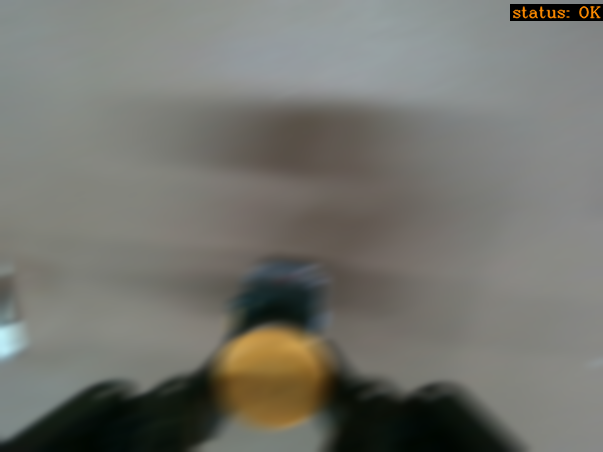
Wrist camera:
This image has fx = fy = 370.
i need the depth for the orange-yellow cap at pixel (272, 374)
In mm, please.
Approx. 121 mm
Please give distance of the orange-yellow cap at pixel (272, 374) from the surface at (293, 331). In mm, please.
Approx. 15 mm
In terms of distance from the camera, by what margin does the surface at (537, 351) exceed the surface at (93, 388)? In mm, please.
Approx. 108 mm
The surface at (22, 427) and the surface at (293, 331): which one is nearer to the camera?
The surface at (293, 331)
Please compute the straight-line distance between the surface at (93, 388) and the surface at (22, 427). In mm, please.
Approx. 243 mm
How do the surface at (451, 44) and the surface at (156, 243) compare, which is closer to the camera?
The surface at (451, 44)
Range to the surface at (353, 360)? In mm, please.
Approx. 224 mm
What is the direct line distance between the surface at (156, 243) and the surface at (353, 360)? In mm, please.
Approx. 137 mm
